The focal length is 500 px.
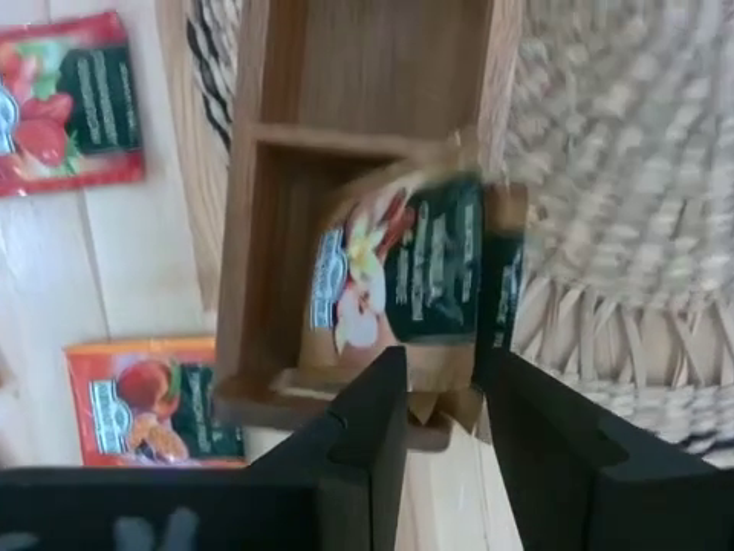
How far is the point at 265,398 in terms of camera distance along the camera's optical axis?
5.67 inches

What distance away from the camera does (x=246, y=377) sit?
0.156m

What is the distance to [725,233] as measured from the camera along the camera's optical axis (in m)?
0.177

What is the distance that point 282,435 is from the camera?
214 millimetres

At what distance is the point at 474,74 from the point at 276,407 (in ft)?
0.418

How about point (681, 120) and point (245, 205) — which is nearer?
point (245, 205)

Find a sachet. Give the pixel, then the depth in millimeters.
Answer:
(405, 264), 132 millimeters

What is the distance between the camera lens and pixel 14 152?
0.701 ft

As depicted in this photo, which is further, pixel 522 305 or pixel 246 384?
pixel 522 305

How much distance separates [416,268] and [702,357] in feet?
0.440

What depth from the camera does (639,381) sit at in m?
0.187

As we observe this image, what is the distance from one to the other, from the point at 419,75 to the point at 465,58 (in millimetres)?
17

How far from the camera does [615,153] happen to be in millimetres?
179

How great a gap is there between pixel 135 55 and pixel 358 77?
0.309ft

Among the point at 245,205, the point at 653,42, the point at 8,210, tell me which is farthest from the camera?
the point at 8,210

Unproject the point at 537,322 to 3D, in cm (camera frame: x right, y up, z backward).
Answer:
(6.7, -1.8, -19.1)

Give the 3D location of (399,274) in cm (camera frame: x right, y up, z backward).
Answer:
(0.9, 0.0, -13.3)

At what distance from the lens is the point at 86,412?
0.734ft
